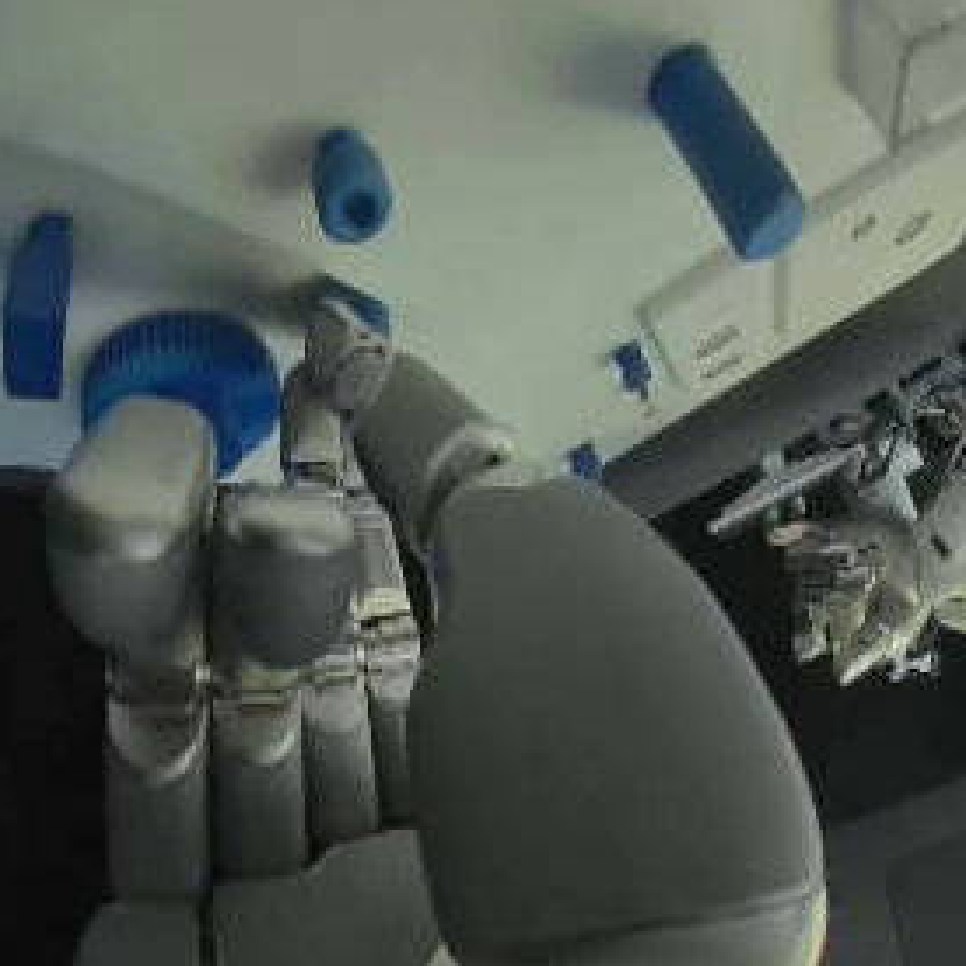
**Question:** How long is the peg, in centimetres?
**Answer:** I'd put the peg at 1.8 centimeters.

**Question:** Where along the depth axis is the peg, counting from the camera, in centimetres?
**Answer:** The depth is 6.4 centimeters.

